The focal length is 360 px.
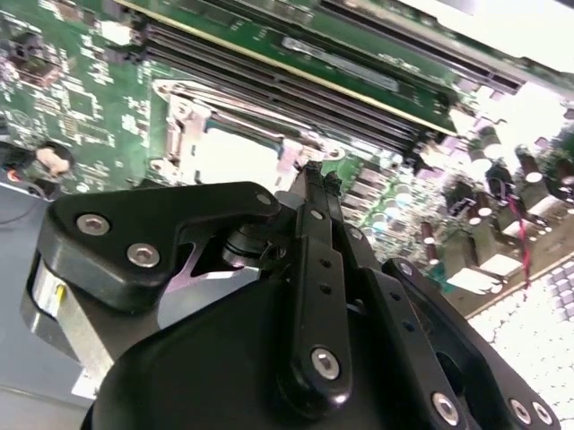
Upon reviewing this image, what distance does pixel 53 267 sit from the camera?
0.07m

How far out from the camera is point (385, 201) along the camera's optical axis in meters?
0.21

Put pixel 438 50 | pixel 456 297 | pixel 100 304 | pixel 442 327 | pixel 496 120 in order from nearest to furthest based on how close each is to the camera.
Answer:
pixel 100 304
pixel 442 327
pixel 438 50
pixel 496 120
pixel 456 297

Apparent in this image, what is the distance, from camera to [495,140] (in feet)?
0.54

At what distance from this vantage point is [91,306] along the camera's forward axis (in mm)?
69

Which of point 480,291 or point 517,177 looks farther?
point 480,291

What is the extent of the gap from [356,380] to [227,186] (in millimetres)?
65

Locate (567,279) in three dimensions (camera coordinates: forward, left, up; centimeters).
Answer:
(16.8, -13.4, -3.2)

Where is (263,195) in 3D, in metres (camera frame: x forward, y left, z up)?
(0.115, 0.007, 0.006)

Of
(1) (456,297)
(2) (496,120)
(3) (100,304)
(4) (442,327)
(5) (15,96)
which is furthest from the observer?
(1) (456,297)

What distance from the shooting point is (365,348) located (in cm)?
8.1

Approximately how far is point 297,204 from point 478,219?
11.7 cm

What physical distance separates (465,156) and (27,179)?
0.883 ft

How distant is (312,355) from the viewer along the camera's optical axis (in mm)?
63

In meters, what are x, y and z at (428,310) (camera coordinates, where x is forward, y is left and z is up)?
(0.105, -0.042, -0.029)

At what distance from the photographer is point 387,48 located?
146 millimetres

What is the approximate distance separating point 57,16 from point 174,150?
3.11 inches

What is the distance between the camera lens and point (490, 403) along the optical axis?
0.258 ft

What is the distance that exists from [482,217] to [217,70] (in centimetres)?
15.5

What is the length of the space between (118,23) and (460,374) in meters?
0.17

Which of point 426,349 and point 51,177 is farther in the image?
point 51,177

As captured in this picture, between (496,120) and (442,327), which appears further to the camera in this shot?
(496,120)

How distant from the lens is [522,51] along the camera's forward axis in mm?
76
